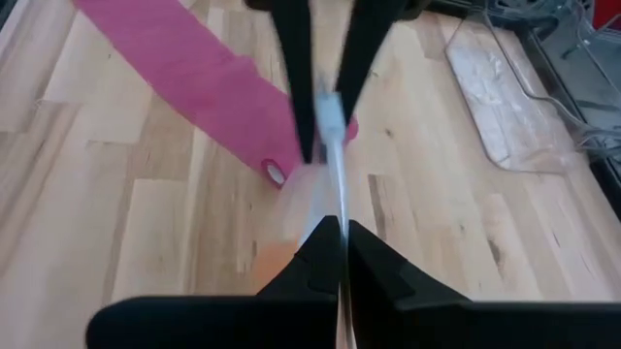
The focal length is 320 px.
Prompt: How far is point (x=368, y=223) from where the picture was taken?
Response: around 0.310 meters

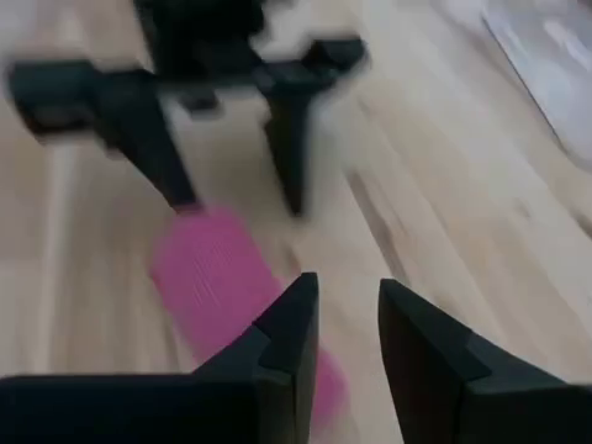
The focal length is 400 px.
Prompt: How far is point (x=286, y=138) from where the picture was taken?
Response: around 0.223 meters

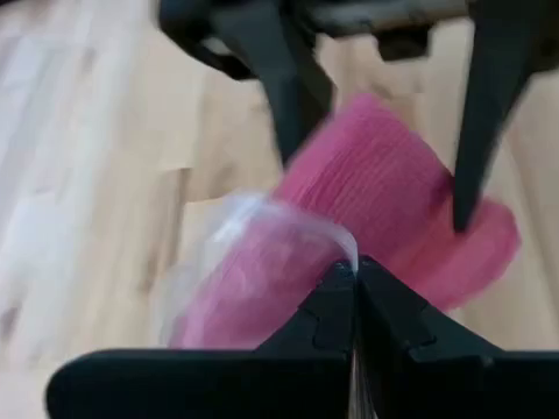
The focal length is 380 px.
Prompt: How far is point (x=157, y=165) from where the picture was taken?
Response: around 0.317 meters

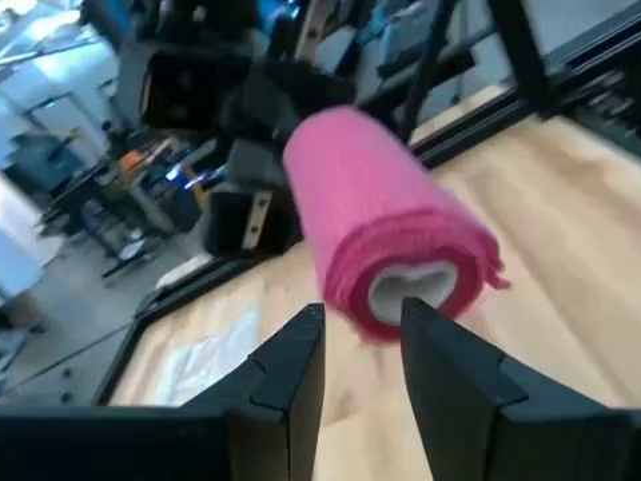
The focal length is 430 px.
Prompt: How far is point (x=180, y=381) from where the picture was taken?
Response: around 0.560 meters

